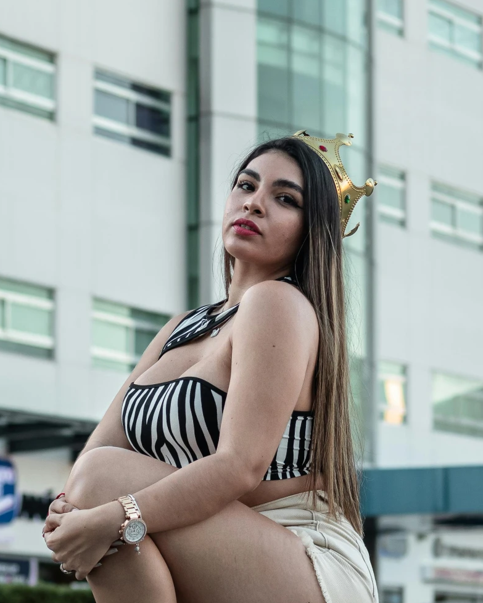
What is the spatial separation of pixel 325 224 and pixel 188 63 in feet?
88.5

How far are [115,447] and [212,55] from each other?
2694 centimetres

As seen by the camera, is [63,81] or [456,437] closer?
[63,81]

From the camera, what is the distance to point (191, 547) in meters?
4.01

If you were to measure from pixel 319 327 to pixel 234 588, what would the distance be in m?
0.64

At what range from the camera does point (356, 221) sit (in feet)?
15.7

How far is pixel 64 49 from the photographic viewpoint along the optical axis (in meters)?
28.9

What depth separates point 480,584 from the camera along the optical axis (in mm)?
37690

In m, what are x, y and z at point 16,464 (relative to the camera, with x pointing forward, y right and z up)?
(28.59, -3.30, -2.40)

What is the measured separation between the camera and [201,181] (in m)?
31.0

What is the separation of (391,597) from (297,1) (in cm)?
1103

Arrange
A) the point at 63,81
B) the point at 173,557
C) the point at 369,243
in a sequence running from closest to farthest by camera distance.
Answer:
the point at 173,557 < the point at 63,81 < the point at 369,243

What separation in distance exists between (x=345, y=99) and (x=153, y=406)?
93.1 feet

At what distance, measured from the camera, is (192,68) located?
102 feet

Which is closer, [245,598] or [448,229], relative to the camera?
[245,598]

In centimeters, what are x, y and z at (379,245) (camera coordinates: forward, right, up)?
(3536, 252, 102)

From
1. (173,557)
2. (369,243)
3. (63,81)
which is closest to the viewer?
(173,557)

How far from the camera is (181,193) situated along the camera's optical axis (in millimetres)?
31040

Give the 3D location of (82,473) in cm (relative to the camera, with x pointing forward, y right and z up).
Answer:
(407, -33, -36)

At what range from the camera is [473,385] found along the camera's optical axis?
1479 inches

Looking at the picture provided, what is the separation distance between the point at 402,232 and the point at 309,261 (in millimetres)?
31719

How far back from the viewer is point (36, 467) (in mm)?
28973

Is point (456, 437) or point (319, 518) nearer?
point (319, 518)
